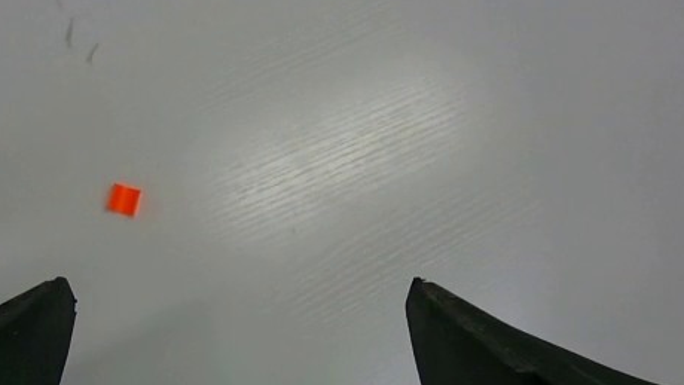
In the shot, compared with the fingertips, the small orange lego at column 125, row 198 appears higher.
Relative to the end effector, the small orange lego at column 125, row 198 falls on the left.
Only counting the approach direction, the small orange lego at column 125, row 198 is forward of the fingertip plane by 15 centimeters.
